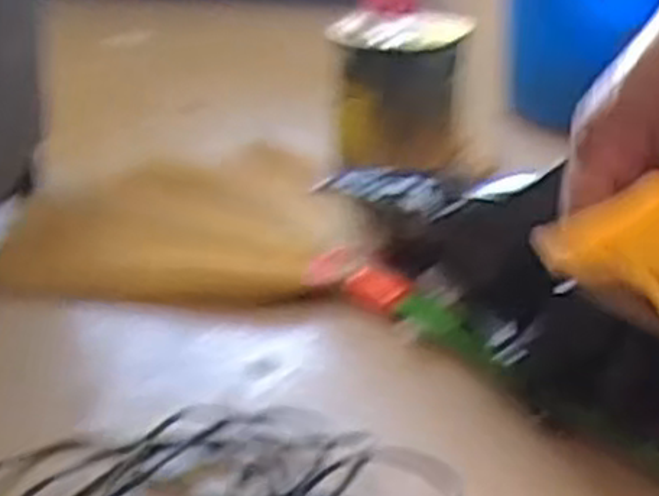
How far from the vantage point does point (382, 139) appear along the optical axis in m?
1.23

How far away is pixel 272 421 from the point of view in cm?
87.3

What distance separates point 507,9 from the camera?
137.4 cm

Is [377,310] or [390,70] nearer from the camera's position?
[377,310]

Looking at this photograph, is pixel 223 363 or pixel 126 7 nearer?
pixel 223 363

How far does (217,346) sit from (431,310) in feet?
0.68

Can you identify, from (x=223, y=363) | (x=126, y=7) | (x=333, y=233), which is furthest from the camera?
(x=126, y=7)

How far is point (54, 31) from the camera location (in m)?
1.70

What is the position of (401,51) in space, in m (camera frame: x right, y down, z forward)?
(0.083, -0.222, 1.198)

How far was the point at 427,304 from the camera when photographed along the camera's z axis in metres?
1.00

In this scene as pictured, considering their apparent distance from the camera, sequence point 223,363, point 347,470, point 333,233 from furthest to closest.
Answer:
1. point 333,233
2. point 223,363
3. point 347,470

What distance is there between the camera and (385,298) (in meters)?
1.03

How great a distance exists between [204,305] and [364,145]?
298 millimetres

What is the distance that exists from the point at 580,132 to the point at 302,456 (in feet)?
1.63

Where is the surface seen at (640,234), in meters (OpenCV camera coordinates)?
(0.107, -0.005, 0.351)

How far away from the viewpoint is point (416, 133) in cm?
123.0

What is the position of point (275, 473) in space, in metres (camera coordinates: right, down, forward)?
(-0.041, 0.173, 0.796)

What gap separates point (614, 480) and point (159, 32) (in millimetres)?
1152

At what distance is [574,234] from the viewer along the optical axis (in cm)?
34.8

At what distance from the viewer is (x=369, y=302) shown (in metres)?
1.03

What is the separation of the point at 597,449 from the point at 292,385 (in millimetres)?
272

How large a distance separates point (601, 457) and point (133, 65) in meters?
1.13
